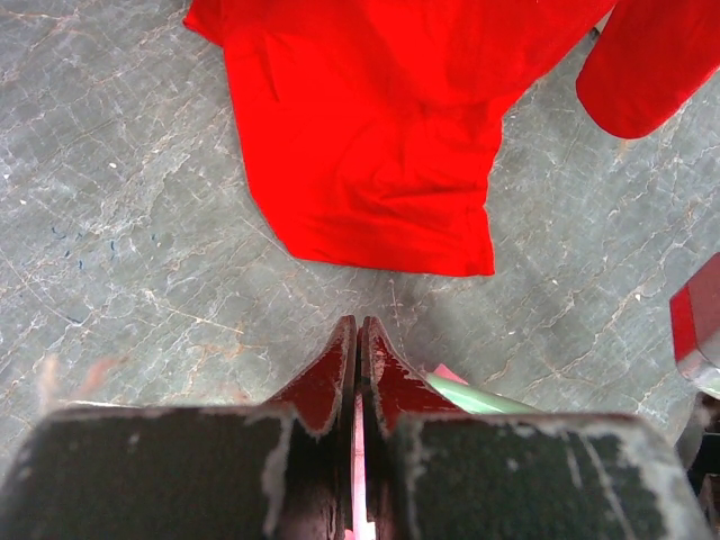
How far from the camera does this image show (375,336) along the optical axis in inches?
4.81

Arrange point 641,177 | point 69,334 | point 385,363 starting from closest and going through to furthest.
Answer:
point 385,363 → point 69,334 → point 641,177

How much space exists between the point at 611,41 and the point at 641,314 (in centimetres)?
23.6

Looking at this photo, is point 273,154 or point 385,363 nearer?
point 385,363

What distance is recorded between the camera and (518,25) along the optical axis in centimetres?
23.6

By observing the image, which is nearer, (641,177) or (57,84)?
(57,84)

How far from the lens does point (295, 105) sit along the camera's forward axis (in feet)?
1.133

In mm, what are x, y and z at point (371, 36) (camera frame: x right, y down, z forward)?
(3, -160, 299)

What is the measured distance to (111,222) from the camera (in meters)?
0.347

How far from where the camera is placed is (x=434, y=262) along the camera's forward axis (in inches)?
14.32

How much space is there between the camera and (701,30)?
21.8 centimetres

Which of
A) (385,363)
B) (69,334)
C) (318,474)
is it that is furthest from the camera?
(69,334)

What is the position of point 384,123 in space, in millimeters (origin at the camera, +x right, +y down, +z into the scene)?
(14, -122, 367)

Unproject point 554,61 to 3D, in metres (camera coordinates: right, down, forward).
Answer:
(0.113, -0.126, 0.262)

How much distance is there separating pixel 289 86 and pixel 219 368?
0.227 m

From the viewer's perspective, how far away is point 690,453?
0.159m

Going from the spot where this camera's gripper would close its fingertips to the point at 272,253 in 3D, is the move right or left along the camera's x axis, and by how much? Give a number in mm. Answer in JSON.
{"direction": "left", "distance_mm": 74}

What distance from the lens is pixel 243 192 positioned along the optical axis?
1.183 feet

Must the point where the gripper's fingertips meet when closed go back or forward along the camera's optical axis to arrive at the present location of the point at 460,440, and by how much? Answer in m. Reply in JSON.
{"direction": "back", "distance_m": 0.117}

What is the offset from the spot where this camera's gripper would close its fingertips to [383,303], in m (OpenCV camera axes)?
(0.016, 0.009, 0.214)

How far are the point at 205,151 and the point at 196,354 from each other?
166 millimetres

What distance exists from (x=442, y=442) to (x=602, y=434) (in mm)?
12

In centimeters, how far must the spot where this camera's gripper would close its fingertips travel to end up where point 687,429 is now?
13.2

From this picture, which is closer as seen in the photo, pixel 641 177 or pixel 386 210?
pixel 386 210

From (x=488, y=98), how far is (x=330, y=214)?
0.476 feet

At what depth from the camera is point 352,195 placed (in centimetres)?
35.6

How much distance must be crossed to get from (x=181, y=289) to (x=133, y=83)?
6.97 inches
